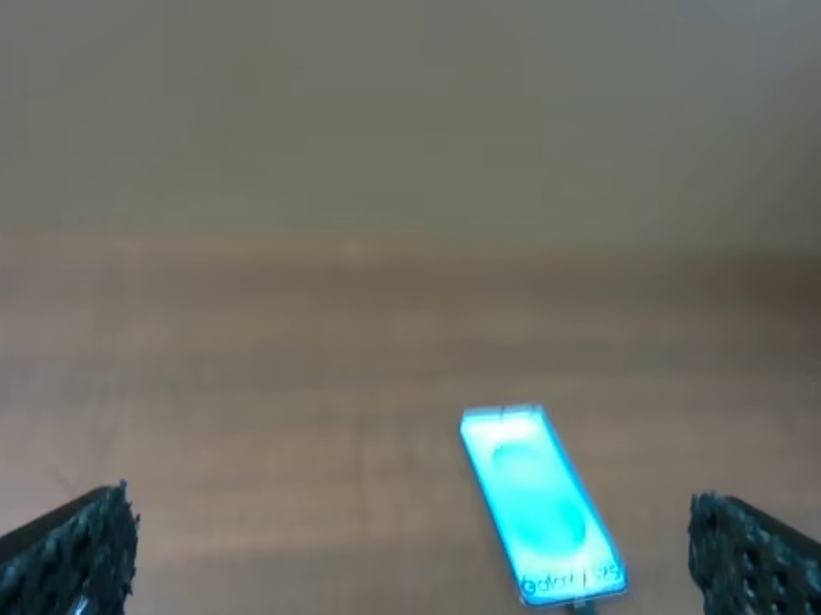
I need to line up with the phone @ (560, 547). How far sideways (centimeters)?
It comes to 8.4 cm to the right.
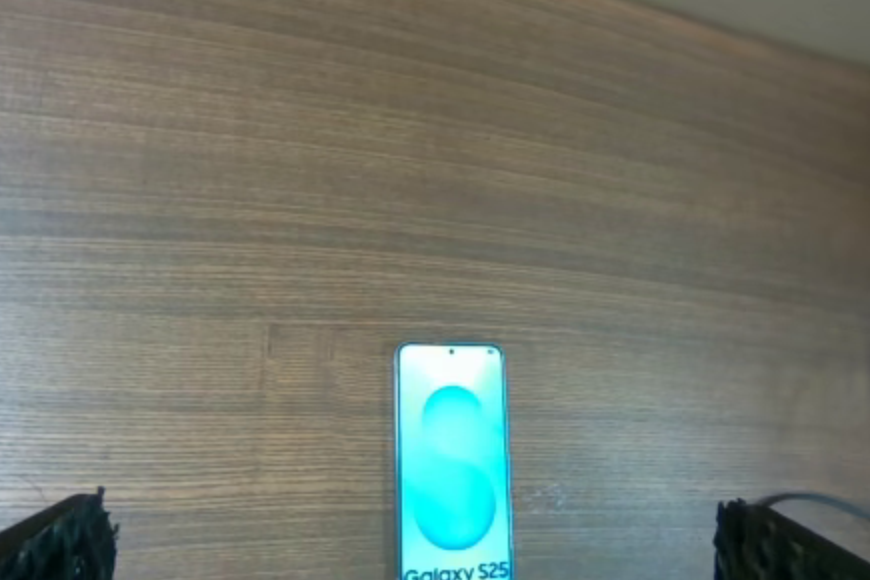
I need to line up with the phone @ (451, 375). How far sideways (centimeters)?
It comes to 1.4 cm to the right.
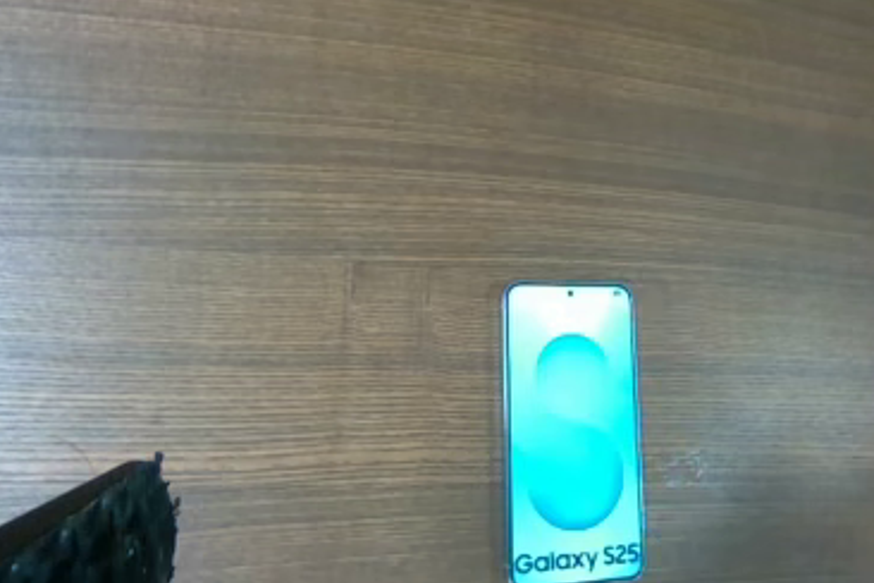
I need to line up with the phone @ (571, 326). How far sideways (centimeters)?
It comes to 1.2 cm to the right.
